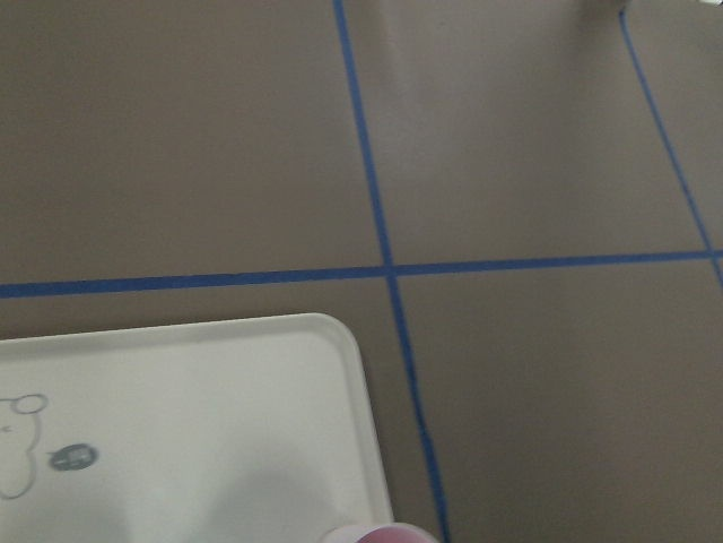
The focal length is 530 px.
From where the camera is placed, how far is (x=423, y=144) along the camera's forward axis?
504 mm

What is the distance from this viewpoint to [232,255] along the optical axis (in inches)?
16.28

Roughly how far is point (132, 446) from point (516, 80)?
0.504 m

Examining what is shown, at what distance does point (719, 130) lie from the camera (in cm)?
64.6

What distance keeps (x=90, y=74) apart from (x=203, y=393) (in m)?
0.275

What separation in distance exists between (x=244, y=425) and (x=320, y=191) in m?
0.202

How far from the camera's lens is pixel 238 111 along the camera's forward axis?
456 mm

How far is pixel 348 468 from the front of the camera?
385 millimetres

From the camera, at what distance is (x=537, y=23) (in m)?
0.607

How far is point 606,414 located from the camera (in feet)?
1.536

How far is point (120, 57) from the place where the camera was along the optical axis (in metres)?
0.439

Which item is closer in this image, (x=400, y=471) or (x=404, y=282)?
(x=400, y=471)

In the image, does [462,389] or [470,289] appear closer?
[462,389]

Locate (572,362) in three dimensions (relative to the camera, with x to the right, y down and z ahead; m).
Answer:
(0.190, 0.079, 0.475)

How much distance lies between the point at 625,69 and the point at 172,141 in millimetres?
529

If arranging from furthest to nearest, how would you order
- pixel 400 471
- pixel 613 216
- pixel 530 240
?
1. pixel 613 216
2. pixel 530 240
3. pixel 400 471

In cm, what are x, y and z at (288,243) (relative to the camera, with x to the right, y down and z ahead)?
(-6.0, -2.5, 43.1)

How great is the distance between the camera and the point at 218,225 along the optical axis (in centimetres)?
41.8

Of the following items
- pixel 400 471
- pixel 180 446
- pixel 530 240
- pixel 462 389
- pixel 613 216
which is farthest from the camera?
pixel 613 216

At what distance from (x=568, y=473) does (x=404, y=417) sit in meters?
0.152

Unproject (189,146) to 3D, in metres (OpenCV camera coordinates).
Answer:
(-0.142, -0.105, 0.432)

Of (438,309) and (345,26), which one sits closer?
(438,309)

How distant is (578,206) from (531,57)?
182 mm
